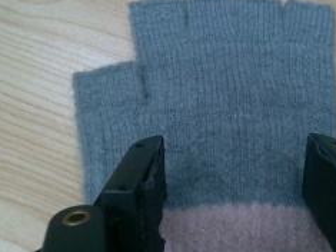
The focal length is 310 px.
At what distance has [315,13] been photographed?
0.146m

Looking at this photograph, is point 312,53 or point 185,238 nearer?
point 185,238

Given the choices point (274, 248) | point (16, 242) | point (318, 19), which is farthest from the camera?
point (318, 19)

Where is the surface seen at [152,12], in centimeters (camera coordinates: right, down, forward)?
(-0.7, -5.7, 16.0)

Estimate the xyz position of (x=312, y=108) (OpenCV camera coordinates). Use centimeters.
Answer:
(6.2, -0.8, 12.6)

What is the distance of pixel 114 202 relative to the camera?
0.068m

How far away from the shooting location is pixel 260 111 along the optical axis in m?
0.113

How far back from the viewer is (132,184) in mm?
71

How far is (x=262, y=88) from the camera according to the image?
0.427 ft

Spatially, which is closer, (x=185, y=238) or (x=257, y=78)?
(x=185, y=238)

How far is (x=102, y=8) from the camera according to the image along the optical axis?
0.544 ft

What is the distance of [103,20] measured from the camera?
6.39 inches

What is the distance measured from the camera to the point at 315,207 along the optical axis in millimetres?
83

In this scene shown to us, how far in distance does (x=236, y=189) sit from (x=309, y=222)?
1.03 inches

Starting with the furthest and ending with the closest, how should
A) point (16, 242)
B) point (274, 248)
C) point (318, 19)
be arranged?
point (318, 19) → point (16, 242) → point (274, 248)

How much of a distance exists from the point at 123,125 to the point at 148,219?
65mm

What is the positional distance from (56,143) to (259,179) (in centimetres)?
8.6

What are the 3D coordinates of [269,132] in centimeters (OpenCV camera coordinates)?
(3.6, 0.2, 10.6)

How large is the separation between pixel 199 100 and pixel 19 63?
9.2 cm

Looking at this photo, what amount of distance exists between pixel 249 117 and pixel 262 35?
5.5cm

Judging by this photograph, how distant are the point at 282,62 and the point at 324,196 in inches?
3.03

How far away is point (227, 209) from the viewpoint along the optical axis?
113 mm

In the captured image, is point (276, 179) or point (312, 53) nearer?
point (276, 179)
